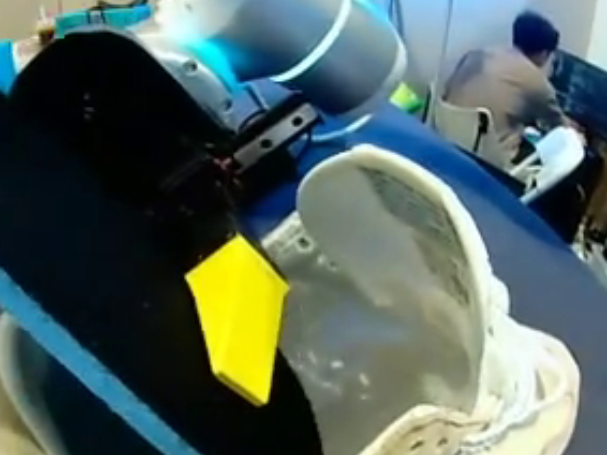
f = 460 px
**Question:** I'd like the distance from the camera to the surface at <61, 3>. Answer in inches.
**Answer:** 75.2 in

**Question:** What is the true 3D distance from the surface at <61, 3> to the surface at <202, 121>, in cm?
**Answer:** 237.0 cm

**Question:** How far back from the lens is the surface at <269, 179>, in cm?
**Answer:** 18.7 cm

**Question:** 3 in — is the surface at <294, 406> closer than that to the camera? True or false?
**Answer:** false

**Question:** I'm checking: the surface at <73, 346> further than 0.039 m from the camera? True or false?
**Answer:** true

